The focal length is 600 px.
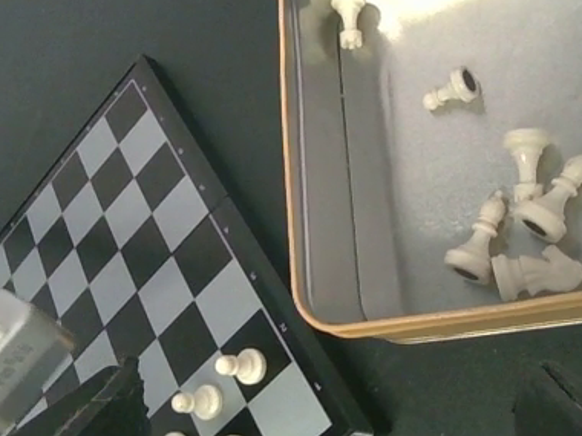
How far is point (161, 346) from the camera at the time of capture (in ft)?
1.05

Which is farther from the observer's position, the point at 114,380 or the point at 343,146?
the point at 343,146

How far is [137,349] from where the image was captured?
0.33m

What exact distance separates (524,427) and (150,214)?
28.6 cm

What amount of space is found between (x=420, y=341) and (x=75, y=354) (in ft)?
0.70

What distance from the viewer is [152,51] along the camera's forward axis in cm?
41.2

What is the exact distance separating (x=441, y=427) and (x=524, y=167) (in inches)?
4.24

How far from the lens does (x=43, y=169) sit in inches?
18.06

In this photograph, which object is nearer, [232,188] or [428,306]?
[428,306]

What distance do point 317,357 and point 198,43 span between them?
0.22 metres

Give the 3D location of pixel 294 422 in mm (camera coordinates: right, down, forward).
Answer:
(2, 88, 261)

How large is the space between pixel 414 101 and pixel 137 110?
187 millimetres

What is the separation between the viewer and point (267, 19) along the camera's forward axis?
0.35 meters

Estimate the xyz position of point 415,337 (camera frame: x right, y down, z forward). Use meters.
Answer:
(0.049, 0.047, 0.236)

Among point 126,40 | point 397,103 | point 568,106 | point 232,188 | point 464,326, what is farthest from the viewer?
point 126,40

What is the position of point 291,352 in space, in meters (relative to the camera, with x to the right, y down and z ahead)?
(0.001, 0.060, 0.271)

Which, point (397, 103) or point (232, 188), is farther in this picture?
point (232, 188)

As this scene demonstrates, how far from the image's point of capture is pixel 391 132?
0.921 ft

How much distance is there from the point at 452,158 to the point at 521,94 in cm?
3.9

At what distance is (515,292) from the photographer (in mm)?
219

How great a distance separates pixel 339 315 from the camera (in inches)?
9.44

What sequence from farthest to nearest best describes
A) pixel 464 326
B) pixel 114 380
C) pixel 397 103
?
pixel 397 103 → pixel 464 326 → pixel 114 380

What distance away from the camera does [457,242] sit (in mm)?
248
